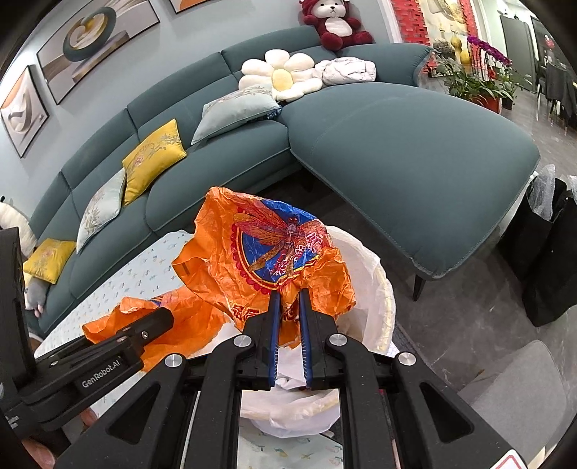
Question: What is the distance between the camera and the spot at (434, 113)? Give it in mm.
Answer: 497

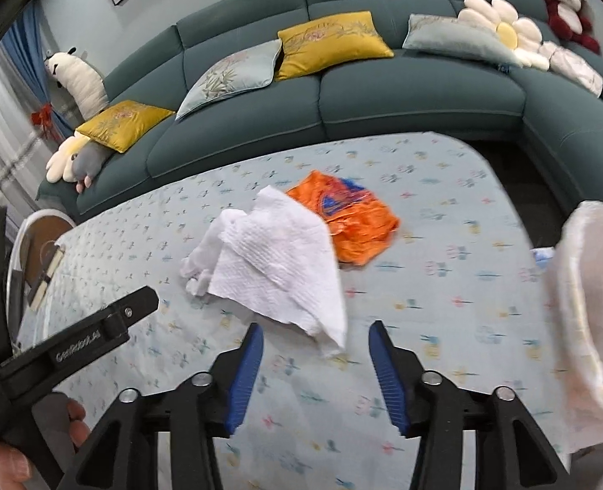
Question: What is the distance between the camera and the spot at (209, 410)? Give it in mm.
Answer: 65

